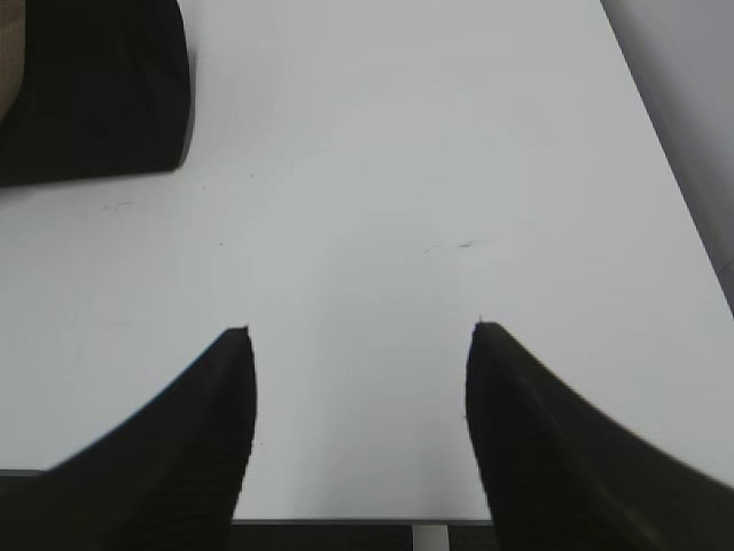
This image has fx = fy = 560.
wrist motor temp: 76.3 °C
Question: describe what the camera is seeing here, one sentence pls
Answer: Two dark, blurry gripper fingers reach over a white, slightly scuffed surface that is mostly empty, with part of a black object and a bit of brown at the upper left.

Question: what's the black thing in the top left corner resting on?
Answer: the white surface

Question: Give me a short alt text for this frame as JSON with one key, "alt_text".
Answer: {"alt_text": "Wrist camera view of two dark gripper fingers over a mostly bare white surface, with a black object at the top left"}

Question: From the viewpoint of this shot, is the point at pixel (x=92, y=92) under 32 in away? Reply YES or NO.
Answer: YES

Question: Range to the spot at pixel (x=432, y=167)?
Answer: 17.4 in

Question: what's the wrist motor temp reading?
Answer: 76.3 °C

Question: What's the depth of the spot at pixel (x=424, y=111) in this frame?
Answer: 18.6 in

